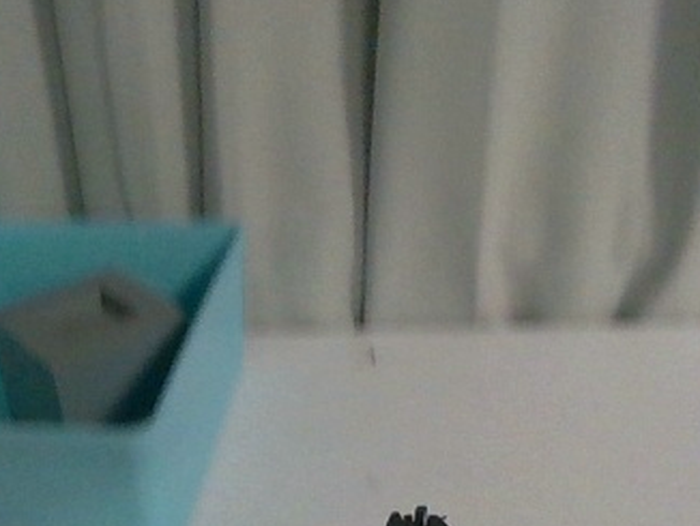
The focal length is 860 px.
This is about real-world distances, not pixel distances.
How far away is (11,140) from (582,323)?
17.21 inches

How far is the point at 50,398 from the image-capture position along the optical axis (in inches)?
18.51

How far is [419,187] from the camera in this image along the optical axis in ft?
1.96

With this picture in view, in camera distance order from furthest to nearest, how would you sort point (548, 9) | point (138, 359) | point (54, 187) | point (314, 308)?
point (314, 308) > point (54, 187) > point (548, 9) > point (138, 359)

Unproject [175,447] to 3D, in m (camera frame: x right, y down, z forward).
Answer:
(-0.087, 0.091, 0.414)

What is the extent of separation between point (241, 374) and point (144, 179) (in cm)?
15.0

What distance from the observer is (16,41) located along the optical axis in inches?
21.24

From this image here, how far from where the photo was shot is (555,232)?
2.081 ft

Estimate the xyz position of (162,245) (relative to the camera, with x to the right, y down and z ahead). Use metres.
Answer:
(-0.128, -0.011, 0.582)

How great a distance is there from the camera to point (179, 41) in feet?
1.80

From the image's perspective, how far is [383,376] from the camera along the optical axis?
1.963 feet

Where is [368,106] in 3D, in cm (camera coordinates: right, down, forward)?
(1.1, -10.3, 58.4)

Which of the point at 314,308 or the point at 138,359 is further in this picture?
the point at 314,308

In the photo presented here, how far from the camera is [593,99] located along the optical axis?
57.8 centimetres

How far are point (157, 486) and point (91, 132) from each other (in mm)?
270

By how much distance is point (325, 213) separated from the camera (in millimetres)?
612

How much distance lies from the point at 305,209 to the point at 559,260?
0.635 ft

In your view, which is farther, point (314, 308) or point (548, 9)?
point (314, 308)

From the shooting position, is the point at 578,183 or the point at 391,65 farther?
the point at 578,183

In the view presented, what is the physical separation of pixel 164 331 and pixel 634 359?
0.34 m

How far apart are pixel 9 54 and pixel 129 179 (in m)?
0.11

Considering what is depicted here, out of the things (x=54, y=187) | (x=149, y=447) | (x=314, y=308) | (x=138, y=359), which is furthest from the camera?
(x=314, y=308)

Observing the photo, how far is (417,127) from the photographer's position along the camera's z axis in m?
0.57
